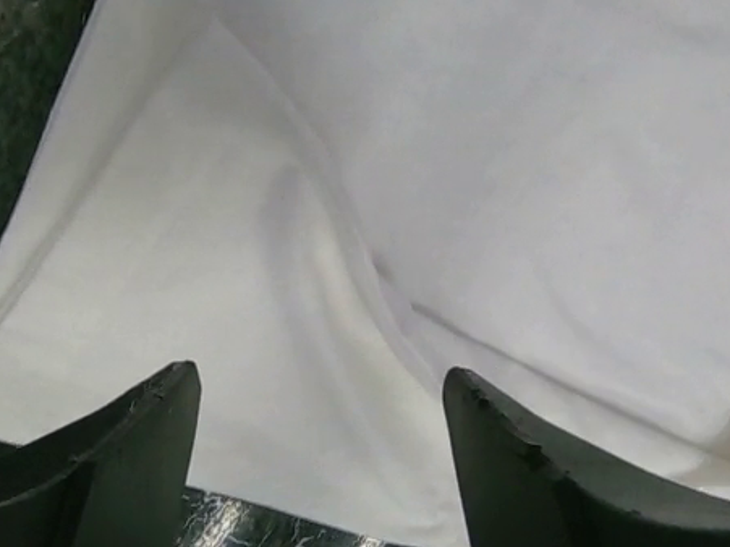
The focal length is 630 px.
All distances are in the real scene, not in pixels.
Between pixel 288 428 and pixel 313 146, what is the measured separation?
0.362 feet

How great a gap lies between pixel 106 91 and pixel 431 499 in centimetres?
22.2

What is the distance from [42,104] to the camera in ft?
0.544

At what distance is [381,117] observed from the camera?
0.651 feet

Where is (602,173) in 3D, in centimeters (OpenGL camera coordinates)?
(8.8, 3.7, -23.9)

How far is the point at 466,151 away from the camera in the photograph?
21.5cm

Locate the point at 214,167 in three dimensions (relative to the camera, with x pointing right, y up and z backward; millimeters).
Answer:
(-45, 31, -186)

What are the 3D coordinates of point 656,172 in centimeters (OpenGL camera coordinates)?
(11.1, 3.8, -24.8)

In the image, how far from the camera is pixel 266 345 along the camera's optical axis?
0.223 m

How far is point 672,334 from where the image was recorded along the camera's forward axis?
29.4 centimetres

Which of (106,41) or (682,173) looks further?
(682,173)

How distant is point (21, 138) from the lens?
0.548 ft

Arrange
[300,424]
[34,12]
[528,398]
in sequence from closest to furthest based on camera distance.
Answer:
[34,12] < [300,424] < [528,398]

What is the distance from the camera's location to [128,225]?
0.186m

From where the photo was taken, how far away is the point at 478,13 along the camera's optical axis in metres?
0.196

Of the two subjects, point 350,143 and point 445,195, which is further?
point 445,195

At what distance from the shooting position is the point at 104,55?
16.3 cm

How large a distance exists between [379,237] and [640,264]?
120 mm

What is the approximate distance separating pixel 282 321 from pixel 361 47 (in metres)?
0.093

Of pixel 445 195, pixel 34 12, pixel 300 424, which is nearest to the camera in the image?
pixel 34 12

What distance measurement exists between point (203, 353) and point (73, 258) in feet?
0.177

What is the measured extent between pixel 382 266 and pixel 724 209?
153 millimetres

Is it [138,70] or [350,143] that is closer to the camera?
[138,70]
